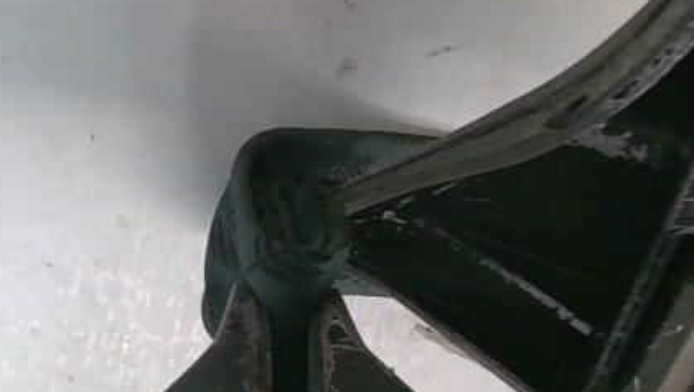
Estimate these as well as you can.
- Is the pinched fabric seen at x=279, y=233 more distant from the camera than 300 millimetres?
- No.
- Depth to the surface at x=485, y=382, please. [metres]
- 0.272 metres.
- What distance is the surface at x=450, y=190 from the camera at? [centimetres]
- 15.4 centimetres.
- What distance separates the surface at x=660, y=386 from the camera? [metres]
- 0.129 metres.
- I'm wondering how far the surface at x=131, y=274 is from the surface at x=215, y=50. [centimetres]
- 6.7 centimetres.
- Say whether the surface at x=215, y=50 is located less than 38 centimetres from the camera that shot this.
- Yes.
